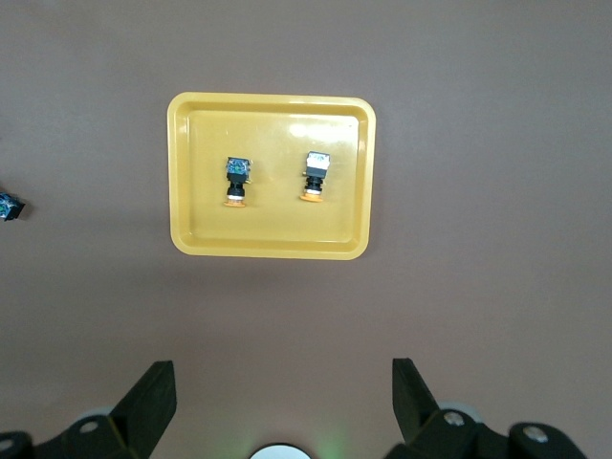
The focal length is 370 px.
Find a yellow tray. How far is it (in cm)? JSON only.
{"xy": [273, 131], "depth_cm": 61.8}
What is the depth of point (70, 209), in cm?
64.2
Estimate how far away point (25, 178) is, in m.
0.632
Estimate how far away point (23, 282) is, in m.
0.665
